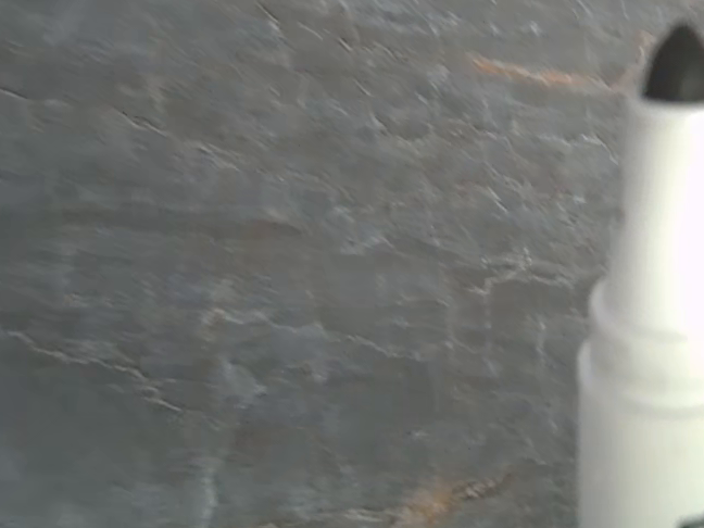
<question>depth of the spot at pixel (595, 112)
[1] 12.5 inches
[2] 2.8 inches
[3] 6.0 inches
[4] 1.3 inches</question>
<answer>[1]</answer>
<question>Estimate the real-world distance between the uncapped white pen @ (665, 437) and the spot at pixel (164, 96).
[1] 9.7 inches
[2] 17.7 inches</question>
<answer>[1]</answer>
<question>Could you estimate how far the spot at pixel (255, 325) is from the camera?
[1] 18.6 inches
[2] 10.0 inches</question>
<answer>[2]</answer>
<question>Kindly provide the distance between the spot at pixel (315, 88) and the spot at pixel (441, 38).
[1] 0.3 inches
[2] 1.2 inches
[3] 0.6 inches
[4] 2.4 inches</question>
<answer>[4]</answer>
